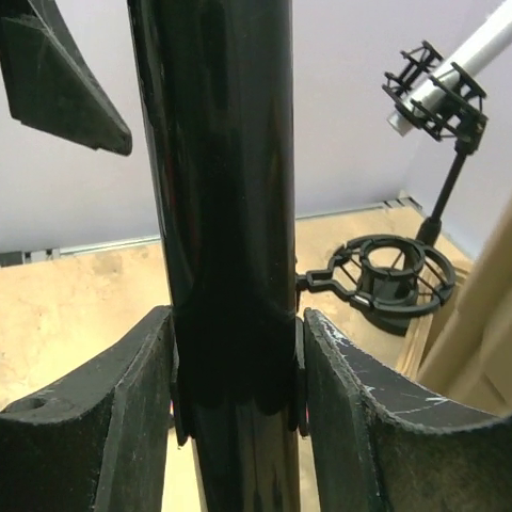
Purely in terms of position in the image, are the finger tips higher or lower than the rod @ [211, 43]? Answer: lower
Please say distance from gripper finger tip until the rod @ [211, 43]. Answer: around 91 mm
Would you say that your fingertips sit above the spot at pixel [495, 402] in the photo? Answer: yes
